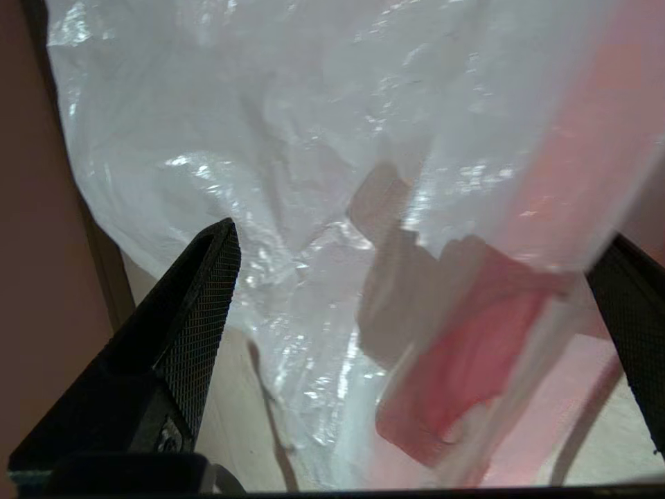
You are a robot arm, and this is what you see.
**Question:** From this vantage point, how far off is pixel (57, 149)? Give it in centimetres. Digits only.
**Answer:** 79.2

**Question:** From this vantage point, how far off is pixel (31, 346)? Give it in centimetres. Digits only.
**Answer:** 74.6

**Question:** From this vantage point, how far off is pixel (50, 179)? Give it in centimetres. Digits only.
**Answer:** 78.0

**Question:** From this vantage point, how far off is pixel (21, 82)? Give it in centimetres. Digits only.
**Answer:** 77.5

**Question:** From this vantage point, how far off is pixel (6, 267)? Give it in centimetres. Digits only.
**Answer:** 74.0

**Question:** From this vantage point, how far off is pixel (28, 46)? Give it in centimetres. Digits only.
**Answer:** 78.4

